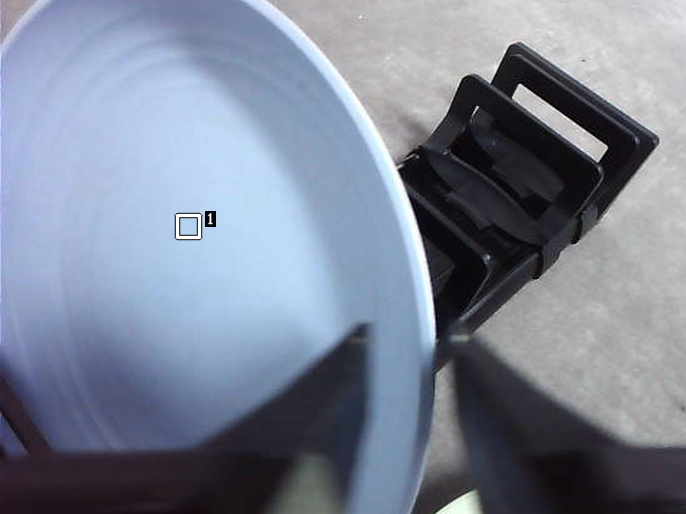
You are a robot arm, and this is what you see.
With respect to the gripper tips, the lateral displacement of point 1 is seven centimetres to the left.
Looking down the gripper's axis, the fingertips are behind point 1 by six centimetres.
